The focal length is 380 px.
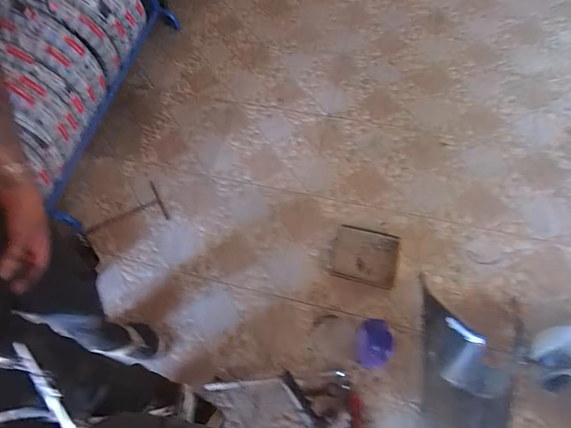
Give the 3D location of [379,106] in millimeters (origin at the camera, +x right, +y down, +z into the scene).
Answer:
(398, -457, 1642)

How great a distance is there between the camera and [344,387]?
1095 millimetres

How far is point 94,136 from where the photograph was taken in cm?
152.2

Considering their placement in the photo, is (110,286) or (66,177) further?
(66,177)

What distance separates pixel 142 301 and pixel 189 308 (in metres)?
0.163

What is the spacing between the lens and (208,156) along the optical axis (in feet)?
4.955

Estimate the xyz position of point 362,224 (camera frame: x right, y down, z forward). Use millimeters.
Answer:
(270, 37, 1362)

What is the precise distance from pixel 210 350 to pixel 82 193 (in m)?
0.777

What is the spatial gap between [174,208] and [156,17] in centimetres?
103.2

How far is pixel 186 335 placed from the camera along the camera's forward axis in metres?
1.183

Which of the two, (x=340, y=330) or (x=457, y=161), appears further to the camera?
(x=457, y=161)

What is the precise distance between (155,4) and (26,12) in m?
0.747

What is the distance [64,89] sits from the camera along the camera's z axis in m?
1.197

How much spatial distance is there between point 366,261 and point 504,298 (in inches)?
16.98

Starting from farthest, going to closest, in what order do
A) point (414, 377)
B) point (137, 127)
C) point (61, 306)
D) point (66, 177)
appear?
point (137, 127), point (66, 177), point (414, 377), point (61, 306)

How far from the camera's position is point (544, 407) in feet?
3.586

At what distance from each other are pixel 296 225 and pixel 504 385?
0.744m

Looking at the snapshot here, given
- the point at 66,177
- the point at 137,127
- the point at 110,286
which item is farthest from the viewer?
the point at 137,127

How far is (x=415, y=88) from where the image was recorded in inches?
65.42

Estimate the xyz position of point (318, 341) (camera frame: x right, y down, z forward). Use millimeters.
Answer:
(101, 400, 1189)

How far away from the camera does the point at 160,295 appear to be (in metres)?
1.242

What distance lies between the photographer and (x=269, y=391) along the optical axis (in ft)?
3.611

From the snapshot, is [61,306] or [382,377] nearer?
[61,306]
